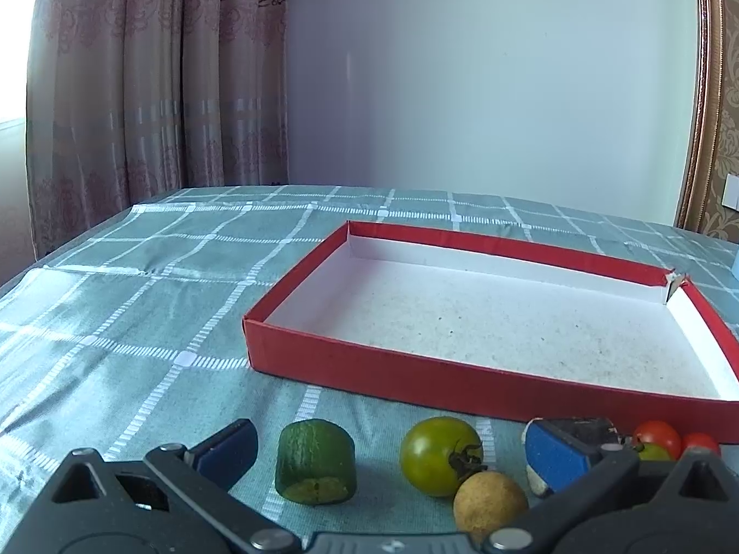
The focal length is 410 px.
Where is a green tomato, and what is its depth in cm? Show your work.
Position in the image: (441, 452)
Opposite edges: (408, 481), (472, 428)
Size in the image = √((472 - 408)² + (481 - 428)²) = 83 px
Real size ≈ 3.3 cm
Distance = focal length × real size / size in the image = 410 × 3.3 / 83 = 16.3 cm
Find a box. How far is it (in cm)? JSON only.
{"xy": [456, 321], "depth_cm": 28.1}
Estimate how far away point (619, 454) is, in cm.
8.7
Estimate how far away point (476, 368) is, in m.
0.185
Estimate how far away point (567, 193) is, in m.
1.045
